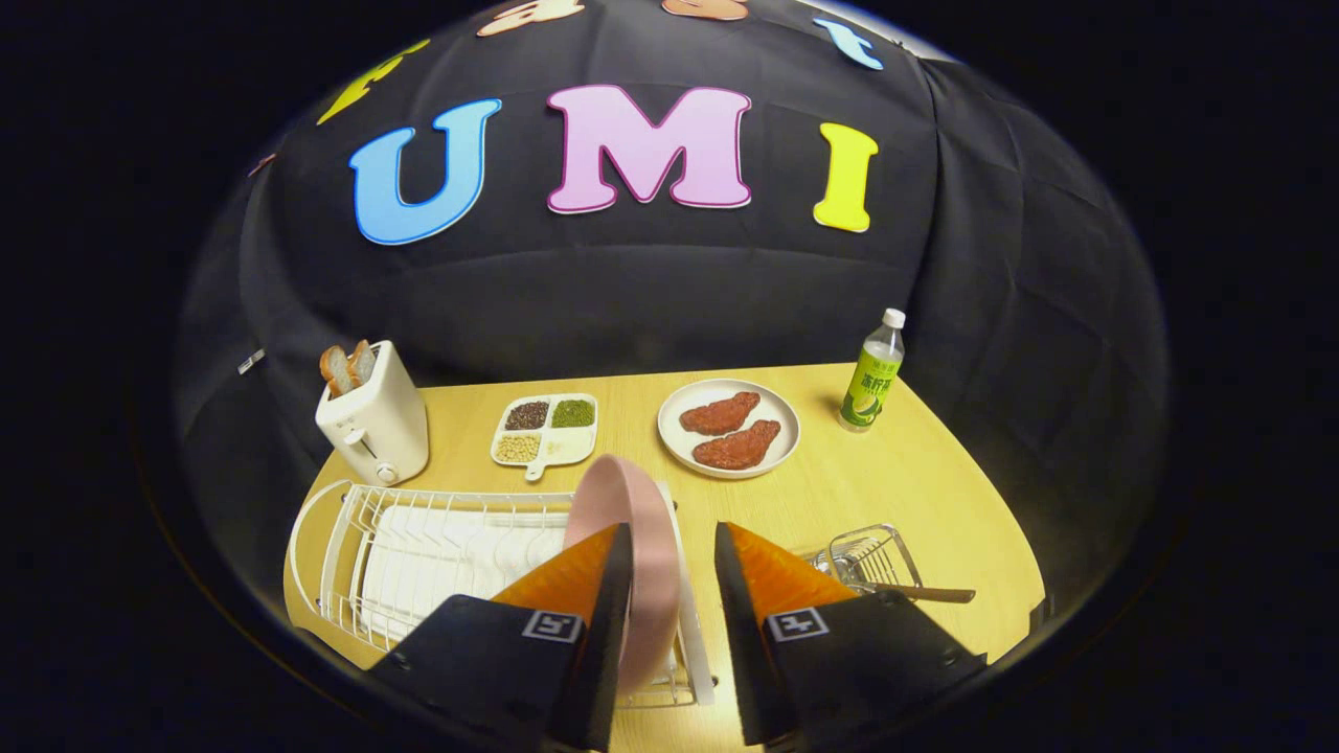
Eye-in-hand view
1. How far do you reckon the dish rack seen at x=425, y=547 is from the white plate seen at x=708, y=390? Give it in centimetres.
~48.6 centimetres
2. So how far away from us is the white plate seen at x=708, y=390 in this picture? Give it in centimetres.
~53.6 centimetres
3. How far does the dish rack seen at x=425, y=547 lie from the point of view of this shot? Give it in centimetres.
~28.6 centimetres
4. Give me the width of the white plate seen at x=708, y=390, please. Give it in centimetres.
~20.0 centimetres
